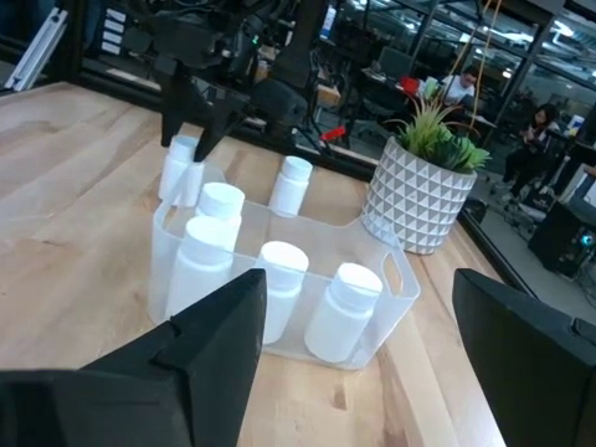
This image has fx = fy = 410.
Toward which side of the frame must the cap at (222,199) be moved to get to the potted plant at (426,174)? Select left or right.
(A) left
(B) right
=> (B) right
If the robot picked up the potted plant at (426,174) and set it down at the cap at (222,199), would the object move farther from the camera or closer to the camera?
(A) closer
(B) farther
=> (A) closer
